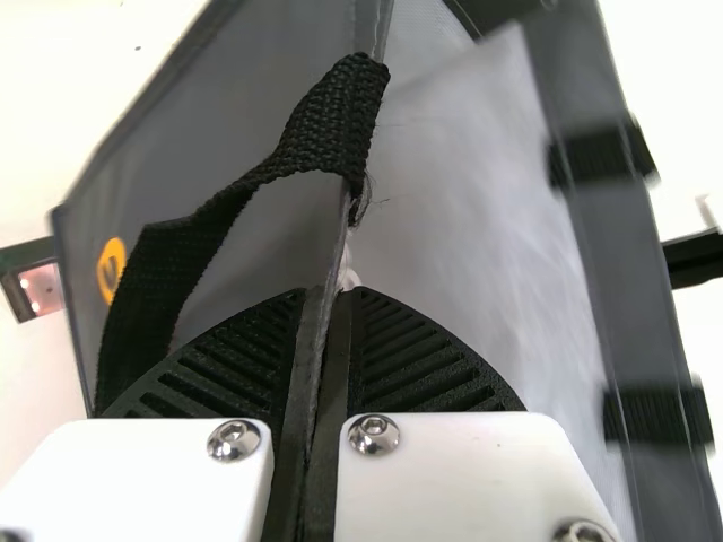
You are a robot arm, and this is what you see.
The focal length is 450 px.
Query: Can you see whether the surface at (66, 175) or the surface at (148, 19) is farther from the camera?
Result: The surface at (148, 19).
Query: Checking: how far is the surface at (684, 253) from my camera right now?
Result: 36.3 centimetres.
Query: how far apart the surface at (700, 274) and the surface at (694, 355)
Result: 8.0 centimetres.
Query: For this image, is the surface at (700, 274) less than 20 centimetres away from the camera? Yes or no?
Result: No.
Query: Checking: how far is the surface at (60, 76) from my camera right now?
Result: 45.2 centimetres.
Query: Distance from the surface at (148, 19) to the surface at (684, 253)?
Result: 59.7 centimetres.
